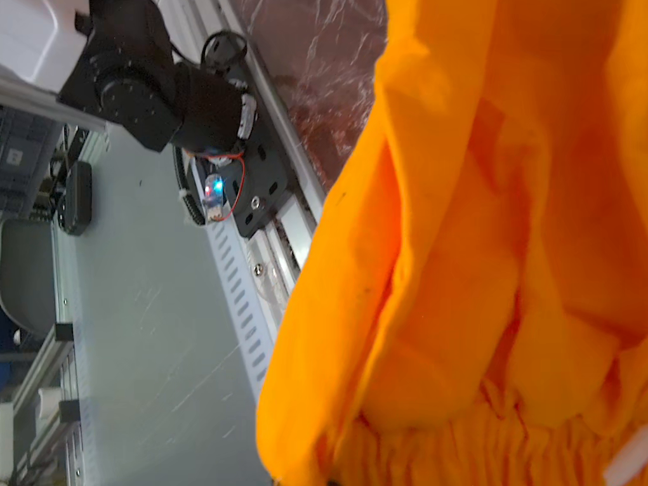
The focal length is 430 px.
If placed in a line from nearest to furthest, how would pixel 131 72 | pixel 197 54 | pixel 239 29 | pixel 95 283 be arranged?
pixel 131 72, pixel 239 29, pixel 197 54, pixel 95 283

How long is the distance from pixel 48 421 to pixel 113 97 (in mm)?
535

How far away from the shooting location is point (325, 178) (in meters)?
0.311

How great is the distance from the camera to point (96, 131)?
0.659 m

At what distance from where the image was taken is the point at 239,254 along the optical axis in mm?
365

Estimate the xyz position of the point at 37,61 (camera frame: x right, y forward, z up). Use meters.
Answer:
(-0.172, 0.250, 0.102)

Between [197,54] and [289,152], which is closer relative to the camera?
[289,152]

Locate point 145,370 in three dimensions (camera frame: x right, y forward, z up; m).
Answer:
(-0.198, 0.462, -0.133)

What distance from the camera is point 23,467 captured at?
0.684m

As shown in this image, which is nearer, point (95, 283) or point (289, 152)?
point (289, 152)

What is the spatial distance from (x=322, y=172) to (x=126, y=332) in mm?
342

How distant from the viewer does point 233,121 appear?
35.4 centimetres

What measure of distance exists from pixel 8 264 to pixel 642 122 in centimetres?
99.3

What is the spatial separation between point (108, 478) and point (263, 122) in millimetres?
436

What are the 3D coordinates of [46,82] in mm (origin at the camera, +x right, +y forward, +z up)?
(-174, 261, 94)

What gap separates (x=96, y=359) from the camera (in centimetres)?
56.7

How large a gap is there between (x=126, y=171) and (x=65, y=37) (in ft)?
1.124

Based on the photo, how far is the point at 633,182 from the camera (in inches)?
5.87

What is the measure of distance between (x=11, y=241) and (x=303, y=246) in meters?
0.816

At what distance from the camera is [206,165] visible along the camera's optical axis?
1.359ft

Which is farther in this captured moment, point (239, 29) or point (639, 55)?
point (239, 29)

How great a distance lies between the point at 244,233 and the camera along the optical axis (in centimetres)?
35.2

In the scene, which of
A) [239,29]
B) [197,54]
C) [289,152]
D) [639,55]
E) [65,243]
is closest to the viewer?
[639,55]
